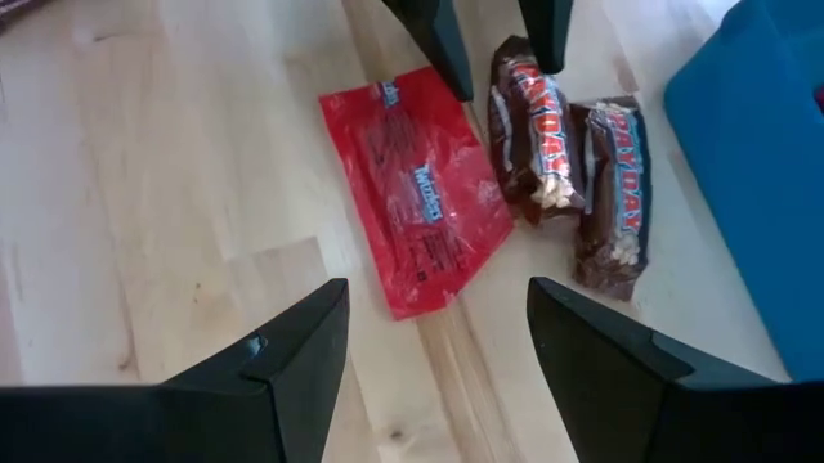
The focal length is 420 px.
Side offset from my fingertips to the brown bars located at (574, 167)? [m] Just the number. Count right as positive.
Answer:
+0.060
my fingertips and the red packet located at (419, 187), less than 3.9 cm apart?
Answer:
No
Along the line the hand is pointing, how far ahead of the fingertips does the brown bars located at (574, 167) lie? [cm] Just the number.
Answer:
8.2
